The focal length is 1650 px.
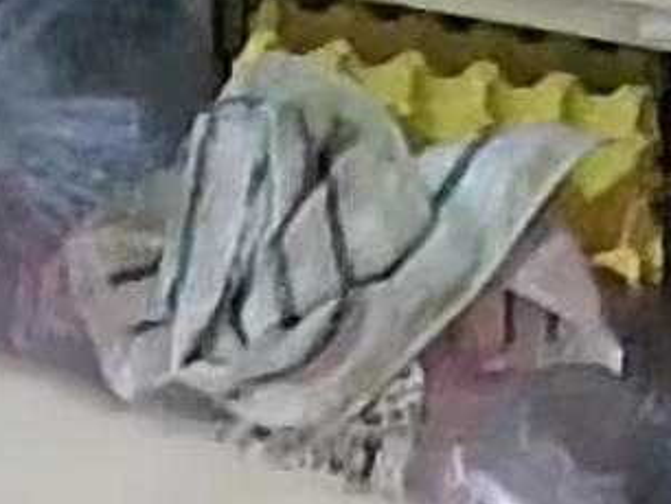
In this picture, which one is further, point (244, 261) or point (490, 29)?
point (490, 29)

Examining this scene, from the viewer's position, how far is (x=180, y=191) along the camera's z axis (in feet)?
3.183

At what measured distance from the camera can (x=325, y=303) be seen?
0.908 m

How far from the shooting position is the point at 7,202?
1326 mm

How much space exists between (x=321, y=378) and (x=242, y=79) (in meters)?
0.247

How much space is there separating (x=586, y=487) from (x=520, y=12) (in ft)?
0.947

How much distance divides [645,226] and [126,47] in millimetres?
583

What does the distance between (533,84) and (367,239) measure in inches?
8.27

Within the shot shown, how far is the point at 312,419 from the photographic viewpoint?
0.900 m

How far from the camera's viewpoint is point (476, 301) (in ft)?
3.125

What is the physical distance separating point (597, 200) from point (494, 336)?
0.361ft

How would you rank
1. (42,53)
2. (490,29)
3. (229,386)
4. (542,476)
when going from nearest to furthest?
(229,386) → (542,476) → (490,29) → (42,53)

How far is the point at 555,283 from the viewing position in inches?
37.80

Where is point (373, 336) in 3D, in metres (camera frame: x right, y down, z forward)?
(0.021, 0.046, 0.917)

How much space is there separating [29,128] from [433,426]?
549 millimetres

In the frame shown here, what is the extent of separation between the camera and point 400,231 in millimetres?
951

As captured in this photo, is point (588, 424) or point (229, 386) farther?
point (588, 424)

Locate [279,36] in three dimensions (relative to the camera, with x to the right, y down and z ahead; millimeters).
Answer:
(-38, -146, 1110)

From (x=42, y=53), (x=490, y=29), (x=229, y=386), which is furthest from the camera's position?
(x=42, y=53)

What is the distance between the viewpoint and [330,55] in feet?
3.566

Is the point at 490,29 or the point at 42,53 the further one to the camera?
the point at 42,53

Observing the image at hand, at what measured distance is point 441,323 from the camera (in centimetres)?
93.2

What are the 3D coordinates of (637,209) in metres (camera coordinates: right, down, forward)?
(0.184, -0.026, 1.006)
